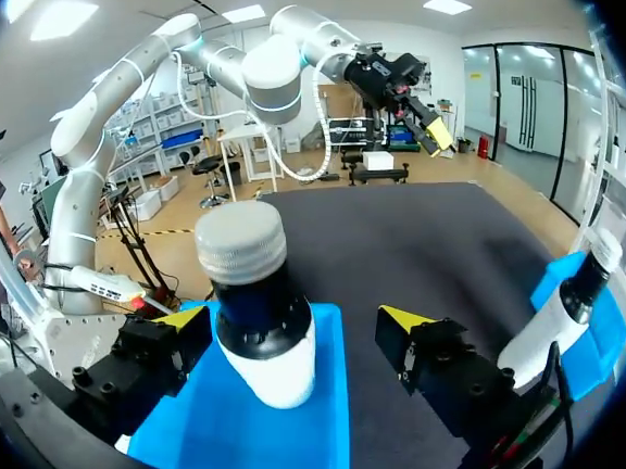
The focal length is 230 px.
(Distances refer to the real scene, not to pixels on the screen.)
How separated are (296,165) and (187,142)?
2.175 metres

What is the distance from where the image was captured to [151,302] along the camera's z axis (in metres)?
0.496

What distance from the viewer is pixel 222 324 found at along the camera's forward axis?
0.113 metres

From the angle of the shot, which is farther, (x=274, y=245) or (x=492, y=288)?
(x=492, y=288)

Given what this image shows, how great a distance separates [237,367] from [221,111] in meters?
4.492

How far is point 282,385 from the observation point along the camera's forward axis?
133 millimetres

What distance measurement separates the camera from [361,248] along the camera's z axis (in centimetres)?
39.4

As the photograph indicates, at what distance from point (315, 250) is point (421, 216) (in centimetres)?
24.9

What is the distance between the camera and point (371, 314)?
0.282 meters

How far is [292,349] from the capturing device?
0.112 m

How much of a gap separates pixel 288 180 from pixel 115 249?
2210 mm

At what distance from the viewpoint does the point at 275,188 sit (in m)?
2.447

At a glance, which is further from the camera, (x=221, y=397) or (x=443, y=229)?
(x=443, y=229)

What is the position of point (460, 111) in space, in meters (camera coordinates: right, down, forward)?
(3.224, -2.638, 3.691)

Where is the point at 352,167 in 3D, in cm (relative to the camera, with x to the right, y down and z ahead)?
(42.2, -70.4, 234.0)

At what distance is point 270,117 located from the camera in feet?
1.317

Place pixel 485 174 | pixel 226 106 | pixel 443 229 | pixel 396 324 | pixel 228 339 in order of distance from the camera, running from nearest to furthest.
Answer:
1. pixel 396 324
2. pixel 228 339
3. pixel 443 229
4. pixel 485 174
5. pixel 226 106

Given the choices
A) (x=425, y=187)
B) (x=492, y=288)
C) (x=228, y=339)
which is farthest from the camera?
(x=425, y=187)

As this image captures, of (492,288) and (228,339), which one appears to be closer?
(228,339)

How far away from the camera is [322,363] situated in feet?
0.727

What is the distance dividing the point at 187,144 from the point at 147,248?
2633mm

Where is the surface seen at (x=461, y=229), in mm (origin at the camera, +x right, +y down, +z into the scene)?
(311, -9, 411)

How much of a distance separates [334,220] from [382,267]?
158 millimetres
